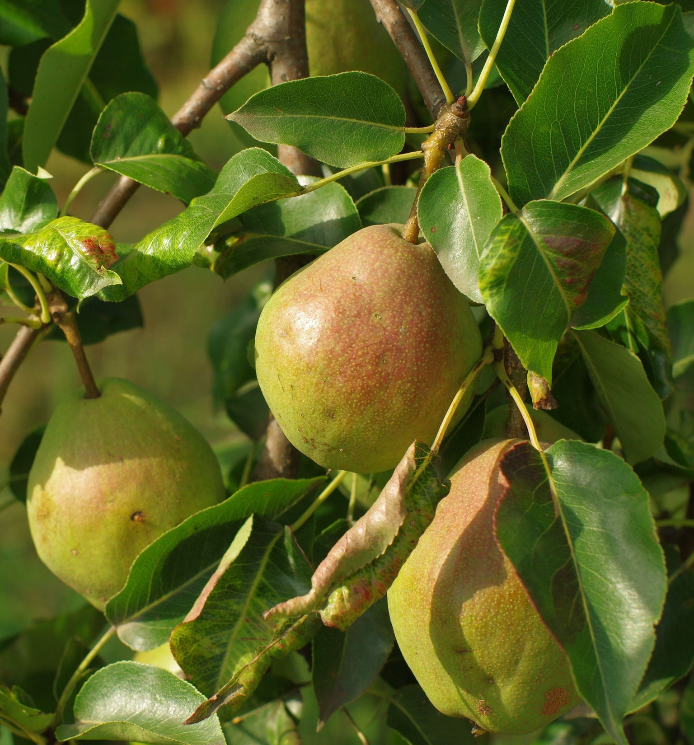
> What is the longest dimension of the green leaf at column 640, row 282?
7.3cm
> So how far is the green leaf at column 640, row 282 from the curled leaf at column 357, row 541?
13.4cm
> Quick one: depth of the green leaf at column 640, row 282?
37.7cm
> Which is the more distant of the curled leaf at column 357, row 541 and the glossy leaf at column 191, row 561?
the glossy leaf
> Guess how far the green pear at column 477, row 614 is from the lens.
31.7cm
> Let me know the length of the glossy leaf at column 191, row 561.
8.3cm
> How long do you think the green pear at column 477, row 614 is?
7.6cm
